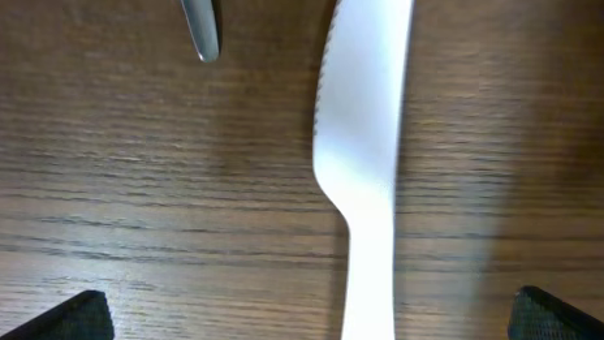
By my estimate, point (251,21) is 10.8cm from the camera.
The camera's distance to point (577,323) comes out to 7.3cm.
Relative to the camera, point (24,65) sits at a depth of 11.5cm.
By my estimate, point (112,120) is 11.9cm from the camera.
